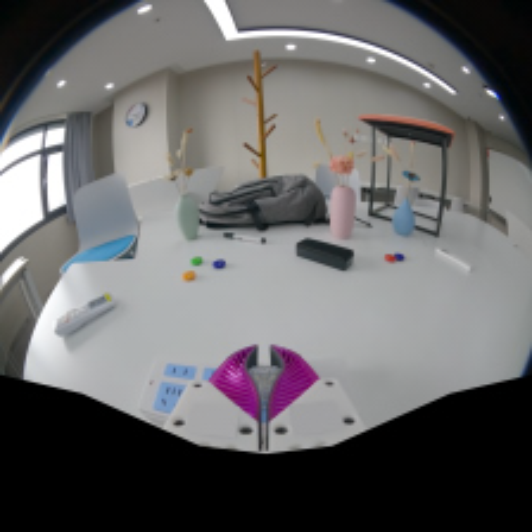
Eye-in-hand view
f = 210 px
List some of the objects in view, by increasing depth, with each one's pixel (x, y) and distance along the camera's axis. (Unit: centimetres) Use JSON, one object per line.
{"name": "black rectangular case", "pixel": [314, 250], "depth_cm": 46.2}
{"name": "pink vase", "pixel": [343, 200], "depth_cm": 54.8}
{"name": "blue vase", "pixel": [404, 219], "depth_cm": 59.0}
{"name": "green vase", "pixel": [188, 212], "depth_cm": 61.7}
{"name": "gray backpack", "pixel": [260, 203], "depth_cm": 67.5}
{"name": "blue and white chair", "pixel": [105, 217], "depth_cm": 91.1}
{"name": "wall clock", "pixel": [136, 115], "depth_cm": 174.4}

